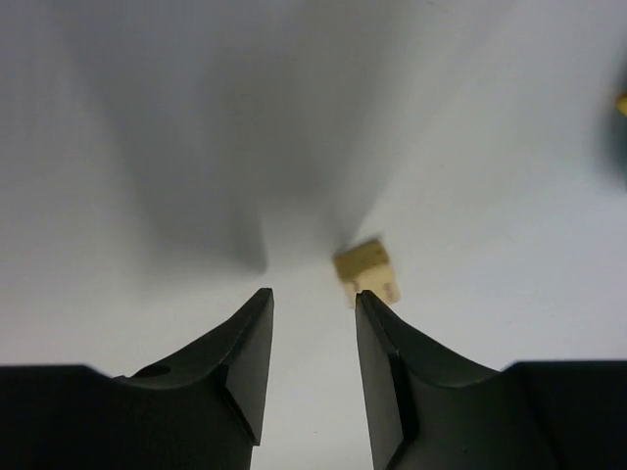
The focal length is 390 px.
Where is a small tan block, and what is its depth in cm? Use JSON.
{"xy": [366, 269], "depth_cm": 17.0}
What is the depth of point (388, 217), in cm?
15.7
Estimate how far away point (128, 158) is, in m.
0.111
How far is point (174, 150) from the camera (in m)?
0.113
